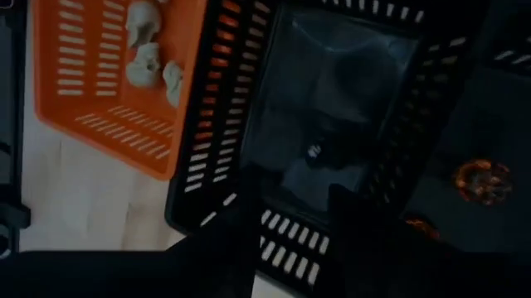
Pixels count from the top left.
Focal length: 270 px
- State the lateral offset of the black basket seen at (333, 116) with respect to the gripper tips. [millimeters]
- 29 millimeters right.
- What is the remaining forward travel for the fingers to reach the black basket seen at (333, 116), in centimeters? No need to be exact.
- 7 centimeters.
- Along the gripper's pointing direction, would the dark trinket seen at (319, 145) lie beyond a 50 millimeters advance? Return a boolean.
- True
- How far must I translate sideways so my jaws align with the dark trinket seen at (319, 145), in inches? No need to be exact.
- 1 inch right.
